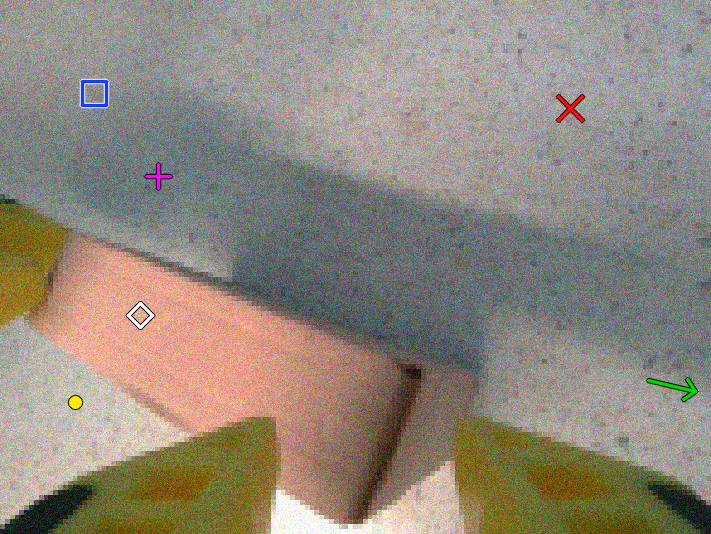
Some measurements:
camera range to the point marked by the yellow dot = 29.8 cm
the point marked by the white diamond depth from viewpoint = 14.7 cm
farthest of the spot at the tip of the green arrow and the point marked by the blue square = The point marked by the blue square
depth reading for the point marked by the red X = 20.4 cm
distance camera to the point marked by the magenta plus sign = 31.2 cm
